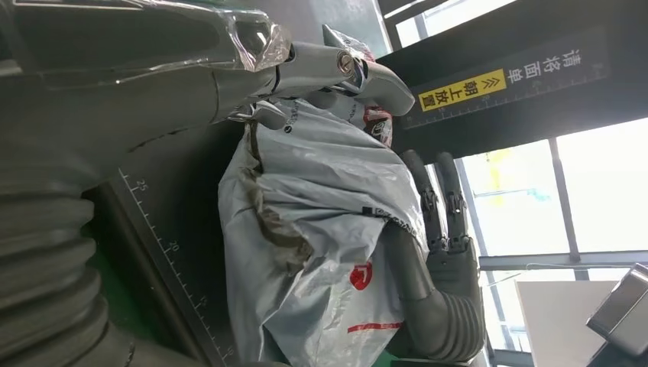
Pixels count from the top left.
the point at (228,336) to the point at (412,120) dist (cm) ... 30.6
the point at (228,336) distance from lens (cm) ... 25.8
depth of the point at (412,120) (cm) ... 40.2
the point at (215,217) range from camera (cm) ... 26.6
